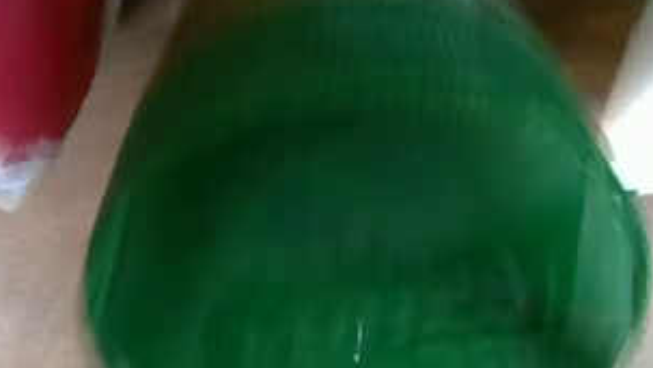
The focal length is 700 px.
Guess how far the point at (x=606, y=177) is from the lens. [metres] 0.075 m
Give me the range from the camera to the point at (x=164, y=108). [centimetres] 7.7 cm
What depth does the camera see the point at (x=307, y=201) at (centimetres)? 7.3 cm
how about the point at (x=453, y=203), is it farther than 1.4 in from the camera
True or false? true
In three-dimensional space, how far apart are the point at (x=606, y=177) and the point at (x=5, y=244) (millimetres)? 155 mm
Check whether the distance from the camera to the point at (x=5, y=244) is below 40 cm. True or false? true
